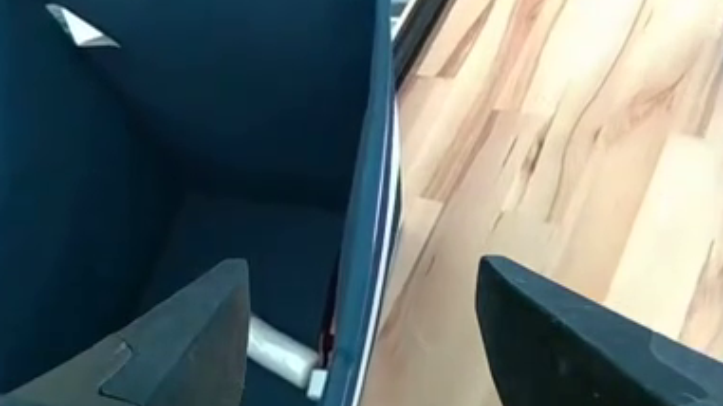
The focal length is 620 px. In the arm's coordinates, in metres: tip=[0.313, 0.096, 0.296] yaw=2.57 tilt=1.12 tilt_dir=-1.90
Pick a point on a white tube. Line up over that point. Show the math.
White tube: at (278, 359)
Going straight down, the gripper lands: below the image
Offset right in the image ≈ -0.170 m
Offset up in the image ≈ 0.130 m
Image right, in the arm's axes = (cos(yaw), sin(yaw)) = (cos(2.57), sin(2.57)) = (-0.841, 0.541)
Image up, in the arm's axes = (-sin(yaw), cos(yaw)) = (-0.541, -0.841)
Move = offset right × image right + offset up × image up = -0.170 × (-0.841, 0.541) + 0.130 × (-0.541, -0.841) = (0.073, -0.201) m
New position = tip + move = (0.313, 0.096) + (0.073, -0.201) = (0.386, -0.105) m
Distance to move = √(0.073² + (-0.201)²) = 0.214 m
Lined up before moving (within 0.02 m)? 0.214 ≥ 0.02, so no
